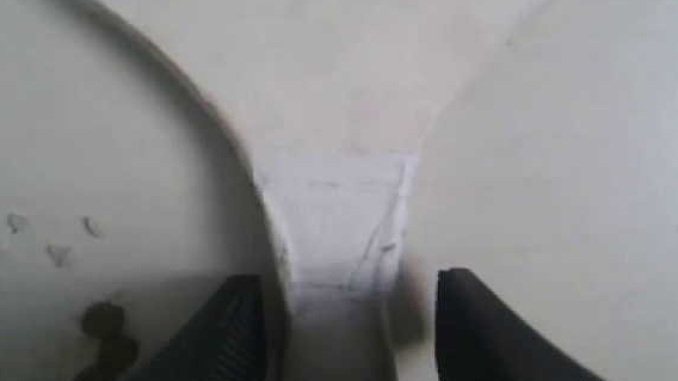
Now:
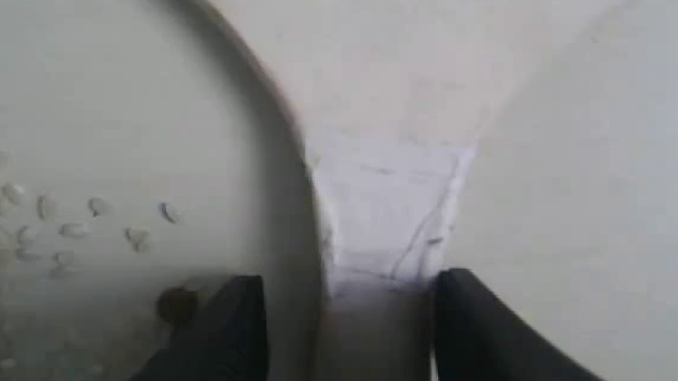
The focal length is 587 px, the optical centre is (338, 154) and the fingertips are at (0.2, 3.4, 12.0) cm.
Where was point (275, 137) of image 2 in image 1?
[215, 151]
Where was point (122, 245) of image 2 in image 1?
[44, 261]
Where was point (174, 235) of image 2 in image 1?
[100, 249]
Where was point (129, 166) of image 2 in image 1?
[48, 181]
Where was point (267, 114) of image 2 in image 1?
[205, 128]
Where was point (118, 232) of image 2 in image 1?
[40, 248]
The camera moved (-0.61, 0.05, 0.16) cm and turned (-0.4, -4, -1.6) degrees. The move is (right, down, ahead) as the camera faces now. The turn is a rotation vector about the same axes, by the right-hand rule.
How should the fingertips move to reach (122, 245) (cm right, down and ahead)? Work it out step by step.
Same point in image 1: (44, 261)
Lens distortion: small, but the parallax is too slight for a reliable depth
Depth by eye ≈ 11.2 cm
Right of the camera = (x - centre x) · depth / focal length = (122 - 338) · 11.2 / 587 = -4.1 cm
Down from the camera = (y - centre y) · depth / focal length = (245 - 154) · 11.2 / 587 = 1.7 cm
From the fingertips = (right, down, depth) - fingertips = (-4.1, 1.7, 11.2) - (0.2, 3.4, 12.0) = (-4.3, -1.7, -0.8) cm
Is that point where the fingertips would close? maybe
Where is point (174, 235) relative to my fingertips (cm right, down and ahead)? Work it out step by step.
Same point in image 1: (100, 249)
Lens distortion: small
Corrected for the turn = (100, 249) rotated by (0.4, 4, 1.6) degrees = (144, 237)
Parallax in x = 144 - 174 = -30 px
Pixels from centre = 144 - 338 = -194 px
Depth = (focal length · move right - pixels from centre · move ahead) / parallax = (587 · (-0.61) - (-194) · 0.16) / (-30) = (-358.07 - (-31.04)) / (-30) = -327.03 / (-30) = 10.9 cm
Right of the camera = (x - centre x) · depth / focal length = (174 - 338) · 10.9 / 587 = -3.0 cm
Down from the camera = (y - centre y) · depth / focal length = (235 - 154) · 10.9 / 587 = 1.5 cm
From the fingertips = (right, down, depth) - fingertips = (-3.0, 1.5, 10.9) - (0.2, 3.4, 12.0) = (-3.2, -1.9, -1.1) cm
Is that point where the fingertips would close? no
